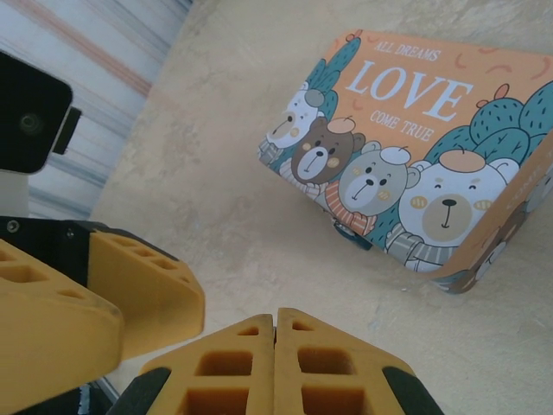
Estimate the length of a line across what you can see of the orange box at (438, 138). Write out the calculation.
Actual span: about 18.3 cm
Endpoints: (324, 56), (534, 208)
Apparent span = sqrt((534 - 324)^2 + (208 - 56)^2) = 259 px
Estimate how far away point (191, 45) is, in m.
0.653
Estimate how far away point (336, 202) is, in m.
0.215
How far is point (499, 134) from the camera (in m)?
0.170
